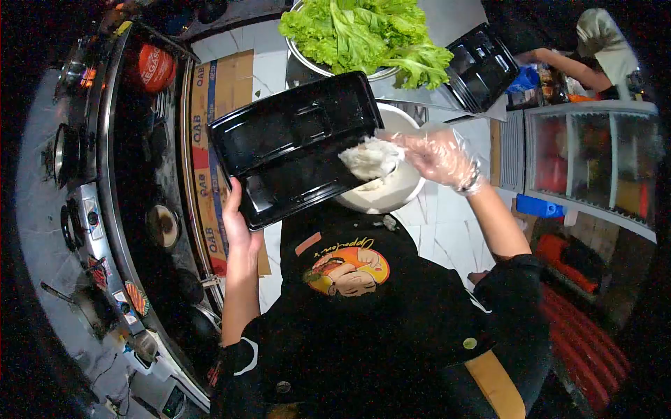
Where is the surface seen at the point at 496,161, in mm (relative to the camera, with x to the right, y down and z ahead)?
(1118, -343, 1252)

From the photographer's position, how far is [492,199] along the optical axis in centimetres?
27.2

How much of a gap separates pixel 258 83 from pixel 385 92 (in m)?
1.01

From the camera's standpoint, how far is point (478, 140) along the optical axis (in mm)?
1271

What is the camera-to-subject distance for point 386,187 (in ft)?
2.25

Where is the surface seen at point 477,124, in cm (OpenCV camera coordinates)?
(96.6, -60.8, 124.1)

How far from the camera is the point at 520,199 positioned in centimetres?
126.2

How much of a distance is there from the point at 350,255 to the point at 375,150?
155mm

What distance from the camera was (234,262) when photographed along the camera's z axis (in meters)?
0.30

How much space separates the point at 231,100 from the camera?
1.08m

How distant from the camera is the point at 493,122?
1187 mm

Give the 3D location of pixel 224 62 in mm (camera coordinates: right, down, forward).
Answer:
(-770, -946, 984)

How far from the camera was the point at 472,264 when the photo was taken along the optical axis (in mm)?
1429

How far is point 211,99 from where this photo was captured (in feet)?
3.45
